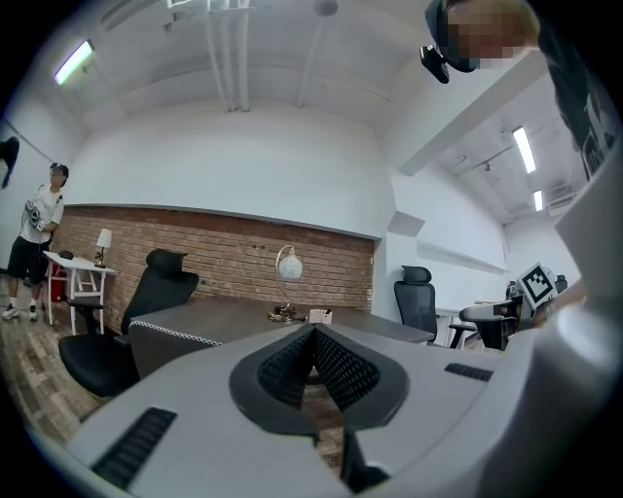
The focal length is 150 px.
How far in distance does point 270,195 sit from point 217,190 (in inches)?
18.29

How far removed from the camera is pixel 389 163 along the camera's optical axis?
1.34m

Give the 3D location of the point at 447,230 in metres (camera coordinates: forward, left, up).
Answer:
(1.708, -2.000, 0.272)

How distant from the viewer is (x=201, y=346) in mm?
247

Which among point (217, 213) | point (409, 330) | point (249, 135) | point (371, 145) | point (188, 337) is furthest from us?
point (371, 145)

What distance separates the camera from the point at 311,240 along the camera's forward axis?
52.19 inches

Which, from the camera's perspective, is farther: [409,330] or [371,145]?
[371,145]

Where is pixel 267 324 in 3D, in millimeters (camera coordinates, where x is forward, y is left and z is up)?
(618, 206, -352)

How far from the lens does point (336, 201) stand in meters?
1.31

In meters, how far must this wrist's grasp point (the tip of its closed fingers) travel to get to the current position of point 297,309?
0.97

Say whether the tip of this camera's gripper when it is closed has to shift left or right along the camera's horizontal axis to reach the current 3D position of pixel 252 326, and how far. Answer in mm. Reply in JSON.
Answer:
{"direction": "left", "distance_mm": 261}

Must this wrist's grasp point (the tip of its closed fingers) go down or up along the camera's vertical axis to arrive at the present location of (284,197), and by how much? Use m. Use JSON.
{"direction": "up", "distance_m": 0.485}

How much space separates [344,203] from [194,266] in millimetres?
1446

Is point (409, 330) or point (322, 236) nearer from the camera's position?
point (409, 330)

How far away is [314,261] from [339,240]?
316 millimetres

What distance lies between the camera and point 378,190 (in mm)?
1466

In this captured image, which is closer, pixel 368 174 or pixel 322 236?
pixel 322 236

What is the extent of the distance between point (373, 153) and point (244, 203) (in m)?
1.65

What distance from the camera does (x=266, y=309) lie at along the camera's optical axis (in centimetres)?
87.8

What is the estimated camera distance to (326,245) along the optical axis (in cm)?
135.2

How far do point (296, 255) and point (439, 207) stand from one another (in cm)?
221.0

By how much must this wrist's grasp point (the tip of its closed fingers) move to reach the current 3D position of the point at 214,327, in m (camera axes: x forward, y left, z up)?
(0.350, 0.379, -0.249)

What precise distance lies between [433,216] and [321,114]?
2.06 meters

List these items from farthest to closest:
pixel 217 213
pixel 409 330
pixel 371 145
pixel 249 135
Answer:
pixel 371 145, pixel 249 135, pixel 217 213, pixel 409 330

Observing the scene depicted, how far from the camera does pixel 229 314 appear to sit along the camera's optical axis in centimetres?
64.8

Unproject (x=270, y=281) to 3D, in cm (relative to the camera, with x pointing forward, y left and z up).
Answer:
(117.1, 34.5, -27.5)

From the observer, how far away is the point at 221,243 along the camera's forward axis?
3.724 ft
